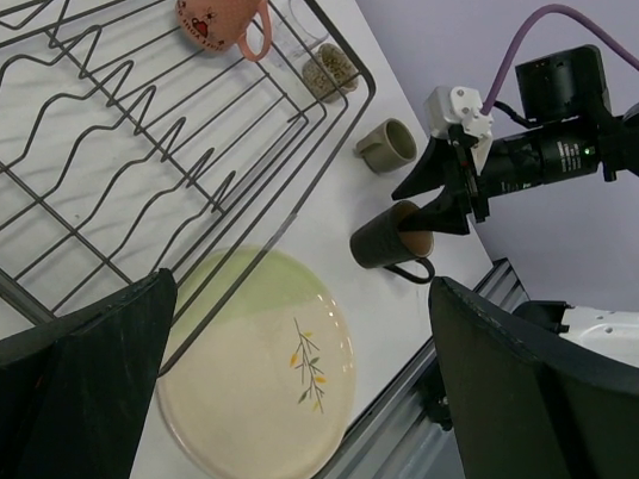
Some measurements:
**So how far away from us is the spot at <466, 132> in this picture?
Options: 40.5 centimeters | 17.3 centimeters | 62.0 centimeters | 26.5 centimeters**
40.5 centimeters

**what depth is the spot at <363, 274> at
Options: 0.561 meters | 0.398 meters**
0.561 meters

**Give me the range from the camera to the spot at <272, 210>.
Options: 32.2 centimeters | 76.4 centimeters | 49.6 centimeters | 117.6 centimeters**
49.6 centimeters

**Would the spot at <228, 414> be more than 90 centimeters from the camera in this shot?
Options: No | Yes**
No

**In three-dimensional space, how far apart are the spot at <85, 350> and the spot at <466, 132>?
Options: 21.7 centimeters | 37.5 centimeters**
37.5 centimeters

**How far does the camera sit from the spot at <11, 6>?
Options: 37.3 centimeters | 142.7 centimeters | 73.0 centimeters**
37.3 centimeters

